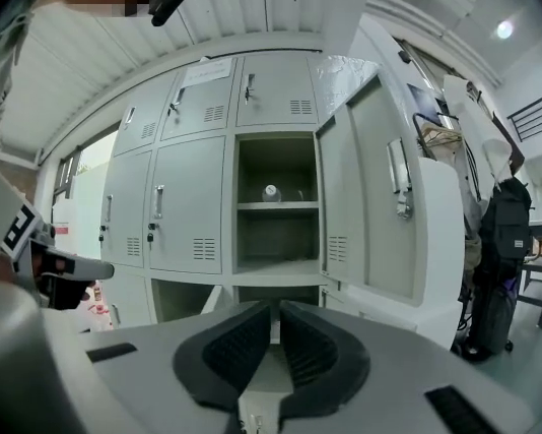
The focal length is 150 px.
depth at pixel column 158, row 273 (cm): 41.1
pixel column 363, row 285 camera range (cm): 25.1
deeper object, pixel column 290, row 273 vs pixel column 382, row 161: pixel column 290, row 273
